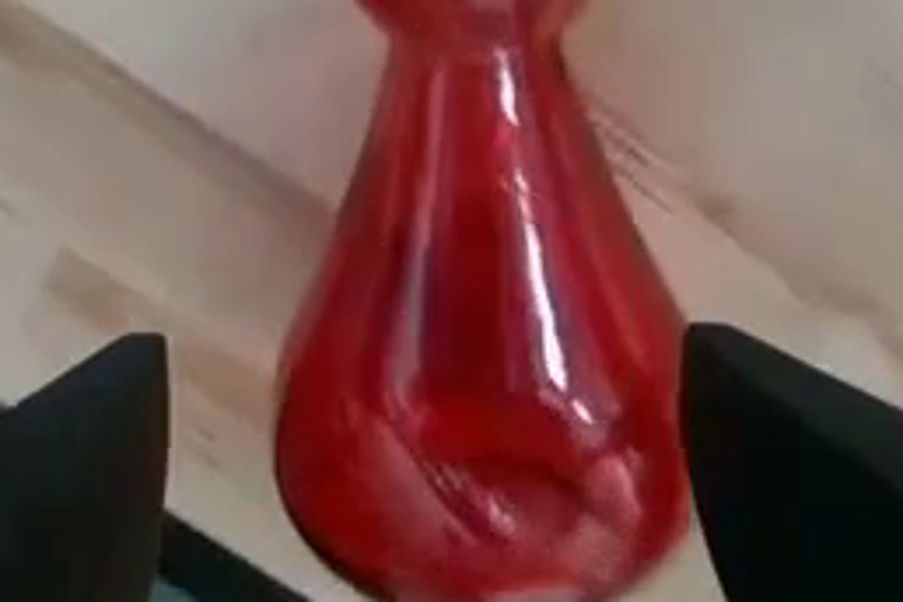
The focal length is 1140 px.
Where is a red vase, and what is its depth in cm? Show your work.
Location: (481, 467)
Edges: (323, 264), (652, 264)
Span in the image = 652 - 323 = 329 px
True span ~ 4.7 cm
Distance from the camera = focal length * true span / span in the image = 1140 * 4.7 / 329 = 16.3 cm
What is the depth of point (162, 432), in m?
0.101
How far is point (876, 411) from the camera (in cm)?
8.5
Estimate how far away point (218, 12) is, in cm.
20.1
